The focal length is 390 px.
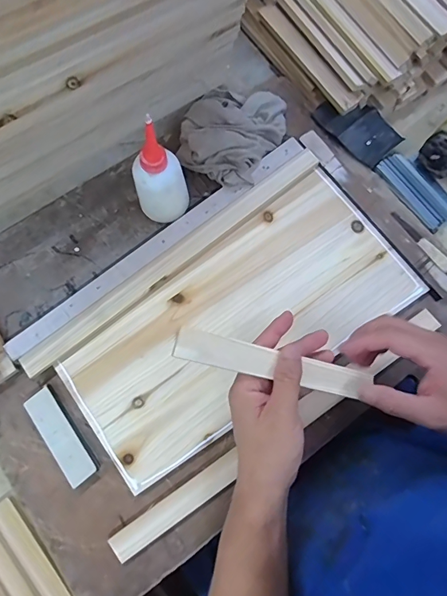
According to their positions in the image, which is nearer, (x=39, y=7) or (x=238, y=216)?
(x=39, y=7)

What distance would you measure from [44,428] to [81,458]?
0.054 metres

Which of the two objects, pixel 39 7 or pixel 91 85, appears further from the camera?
pixel 91 85

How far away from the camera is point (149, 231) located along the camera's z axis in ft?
1.689

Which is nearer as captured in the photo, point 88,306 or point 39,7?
point 39,7

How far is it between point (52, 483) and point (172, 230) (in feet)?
1.069

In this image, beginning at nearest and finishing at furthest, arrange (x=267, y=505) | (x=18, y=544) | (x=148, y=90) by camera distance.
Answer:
(x=267, y=505), (x=18, y=544), (x=148, y=90)

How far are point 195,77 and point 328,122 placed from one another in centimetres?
19.5

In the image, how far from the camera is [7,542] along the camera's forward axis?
16.31 inches

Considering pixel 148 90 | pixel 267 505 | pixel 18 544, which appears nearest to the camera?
pixel 267 505

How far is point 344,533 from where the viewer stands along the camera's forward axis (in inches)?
12.98

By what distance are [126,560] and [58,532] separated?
0.262 ft

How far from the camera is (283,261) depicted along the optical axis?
0.500m

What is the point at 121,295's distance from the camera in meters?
0.475

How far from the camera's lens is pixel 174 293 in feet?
1.576

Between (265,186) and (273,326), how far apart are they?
232 millimetres

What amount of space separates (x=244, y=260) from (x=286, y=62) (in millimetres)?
316

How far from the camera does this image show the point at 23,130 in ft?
1.382

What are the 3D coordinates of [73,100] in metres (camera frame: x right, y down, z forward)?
(-0.167, -0.219, 0.431)

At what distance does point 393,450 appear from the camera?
439mm

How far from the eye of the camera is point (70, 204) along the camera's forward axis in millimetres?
521

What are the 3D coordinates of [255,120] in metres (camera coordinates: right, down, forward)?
(0.044, -0.242, 0.527)

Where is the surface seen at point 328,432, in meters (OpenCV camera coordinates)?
(0.121, 0.157, 0.451)
